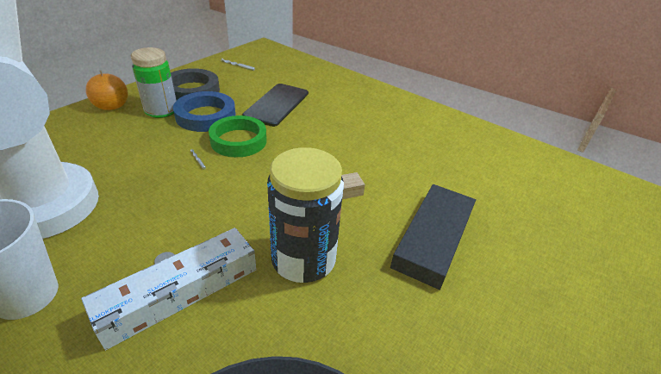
Give an estimate of the distance between the phone @ (277, 104) and the jar @ (304, 213). (Unit: cm) Round it. Just the number. -> 46
Which of these is closer to the viewer: the jar @ (304, 213) or the phone @ (277, 104)? -> jar
distance from camera to the box @ (433, 236) (cm)? Round it. Just the number. -> 54
Please give distance of pixel (503, 302) from the box @ (433, 236). (Unit: cm) Round it. Just the number. -> 12
Pixel (323, 275) — depth (cm)? Round it. Just the number. -> 50
In this picture, how far from the camera is pixel (183, 253) (cm)? Round it. Just the number. -> 48
Judge whether pixel (5, 192) lies more than 100 cm away from the camera. Reply YES or NO. -> NO
